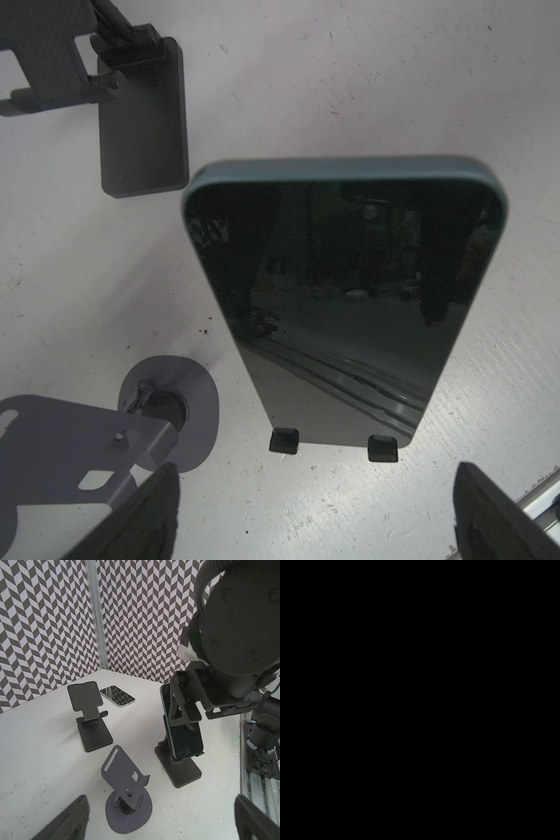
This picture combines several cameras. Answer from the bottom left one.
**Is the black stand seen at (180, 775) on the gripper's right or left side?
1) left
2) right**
2

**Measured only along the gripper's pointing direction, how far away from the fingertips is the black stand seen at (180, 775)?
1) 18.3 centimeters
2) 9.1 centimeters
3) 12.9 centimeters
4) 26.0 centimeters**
1

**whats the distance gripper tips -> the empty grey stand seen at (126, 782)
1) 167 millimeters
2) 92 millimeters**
1

